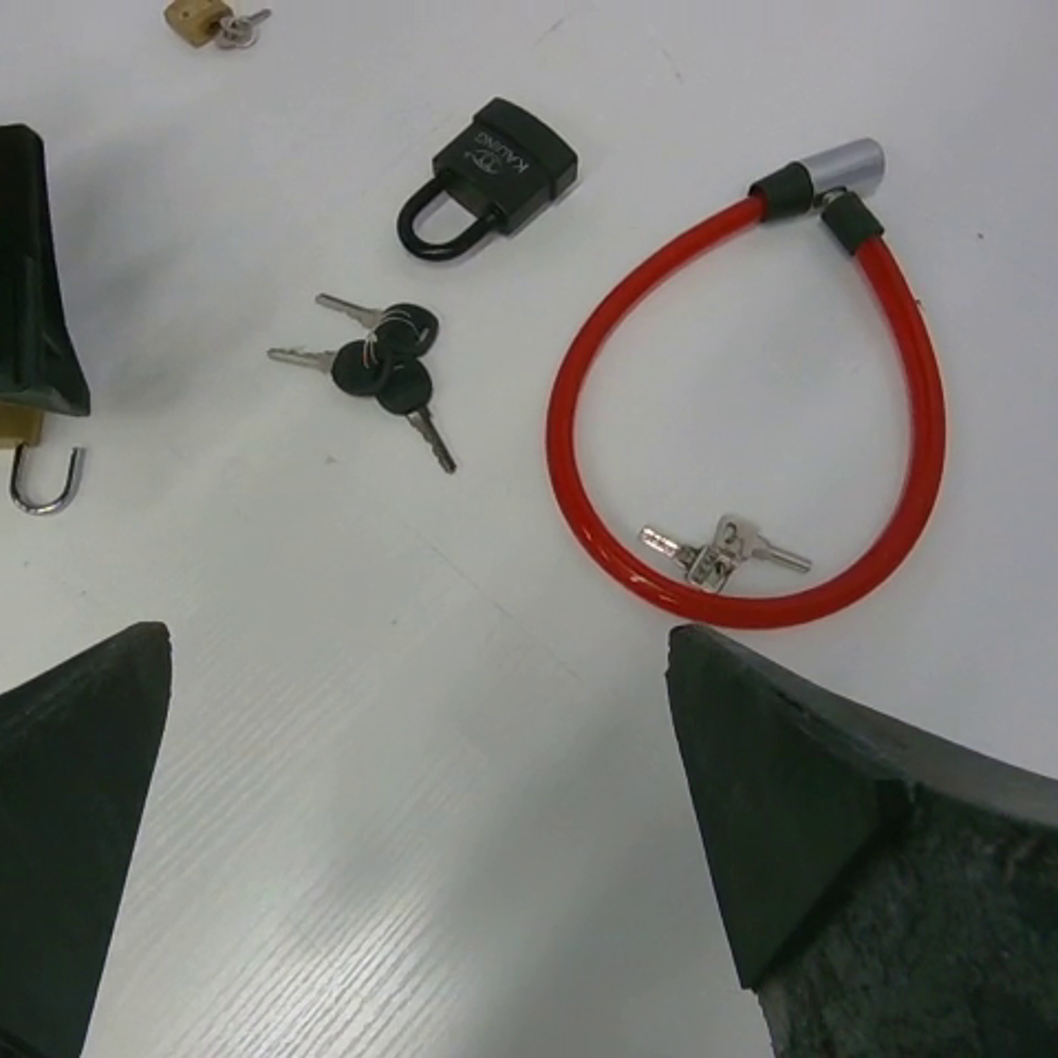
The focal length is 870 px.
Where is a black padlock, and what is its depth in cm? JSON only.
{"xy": [510, 166], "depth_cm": 40.8}
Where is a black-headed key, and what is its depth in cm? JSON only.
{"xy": [406, 395], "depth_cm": 39.1}
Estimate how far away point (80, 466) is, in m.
0.395
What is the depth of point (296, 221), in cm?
43.6
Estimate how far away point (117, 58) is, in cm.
48.4
